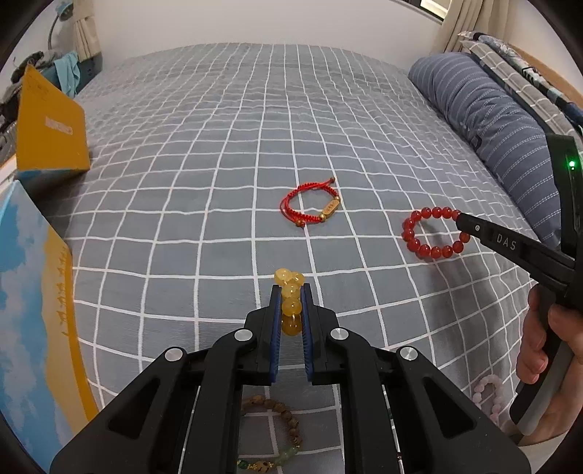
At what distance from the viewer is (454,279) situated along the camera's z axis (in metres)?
0.204

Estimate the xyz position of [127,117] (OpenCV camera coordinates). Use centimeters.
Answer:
(-37.5, -28.3, 36.0)

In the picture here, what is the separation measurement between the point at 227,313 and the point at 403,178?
301 mm

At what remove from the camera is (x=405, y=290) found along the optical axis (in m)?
0.190

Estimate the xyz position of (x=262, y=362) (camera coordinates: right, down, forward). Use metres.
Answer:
(-0.009, 0.040, 0.065)

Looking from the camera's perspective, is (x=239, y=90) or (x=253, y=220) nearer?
(x=253, y=220)

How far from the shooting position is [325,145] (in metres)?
0.324

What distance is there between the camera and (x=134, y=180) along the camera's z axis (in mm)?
234

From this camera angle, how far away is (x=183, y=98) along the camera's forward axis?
16.22 inches

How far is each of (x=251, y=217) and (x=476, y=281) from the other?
0.281 meters

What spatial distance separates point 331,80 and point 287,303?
719 millimetres

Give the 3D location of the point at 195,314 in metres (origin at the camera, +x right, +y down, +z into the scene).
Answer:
(-0.073, 0.059, 0.157)

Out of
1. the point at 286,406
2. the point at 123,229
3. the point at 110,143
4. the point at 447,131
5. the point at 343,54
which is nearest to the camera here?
the point at 286,406

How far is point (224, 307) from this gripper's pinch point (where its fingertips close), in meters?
0.063

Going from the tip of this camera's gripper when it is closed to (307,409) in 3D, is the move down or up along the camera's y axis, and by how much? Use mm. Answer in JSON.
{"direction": "down", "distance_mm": 88}

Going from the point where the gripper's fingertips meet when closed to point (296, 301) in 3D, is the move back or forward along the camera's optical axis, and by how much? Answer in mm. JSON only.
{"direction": "back", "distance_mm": 20}

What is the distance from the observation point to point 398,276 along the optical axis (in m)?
0.198

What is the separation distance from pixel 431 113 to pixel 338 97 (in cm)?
39.1

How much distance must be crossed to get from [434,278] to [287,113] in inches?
14.74

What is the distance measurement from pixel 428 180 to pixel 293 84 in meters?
0.429

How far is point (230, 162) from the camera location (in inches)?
10.64

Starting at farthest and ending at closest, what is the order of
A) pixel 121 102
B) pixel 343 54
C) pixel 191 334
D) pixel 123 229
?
pixel 343 54 > pixel 121 102 > pixel 123 229 > pixel 191 334

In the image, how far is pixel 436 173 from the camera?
333 millimetres

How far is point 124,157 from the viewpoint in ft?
0.870

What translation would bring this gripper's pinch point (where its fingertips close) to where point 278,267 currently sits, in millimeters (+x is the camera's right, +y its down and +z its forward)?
(-9, -11, 58)

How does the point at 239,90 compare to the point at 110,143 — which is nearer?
the point at 110,143
